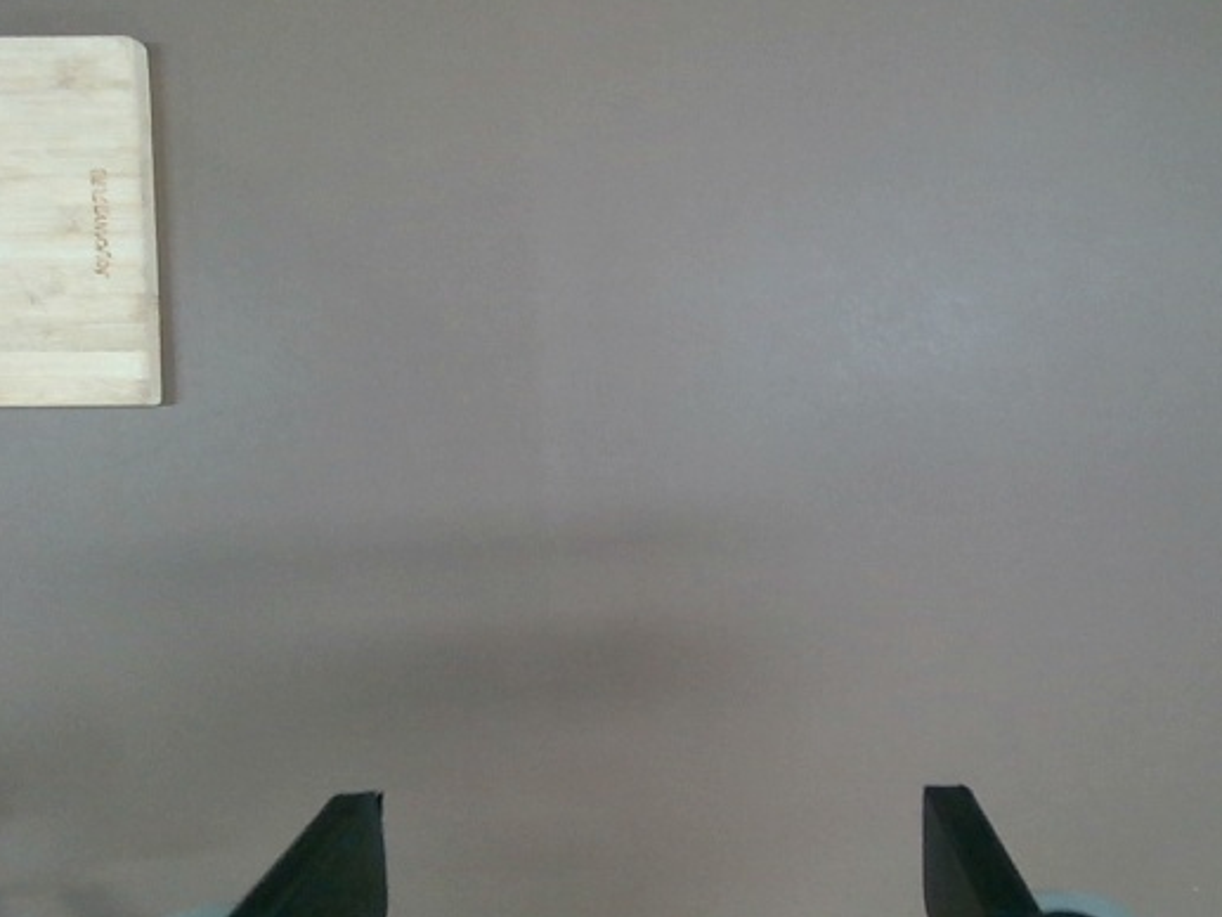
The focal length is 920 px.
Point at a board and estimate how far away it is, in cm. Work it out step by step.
Pixel: (55, 223)
Edges: (57, 38), (57, 405)
Apparent size = 405 - 38 = 367 px
Real size ≈ 23.9 cm
Distance = focal length * real size / apparent size = 920 * 23.9 / 367 = 59.9 cm
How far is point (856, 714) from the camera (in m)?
0.621
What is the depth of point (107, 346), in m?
0.603
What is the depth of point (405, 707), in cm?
63.0
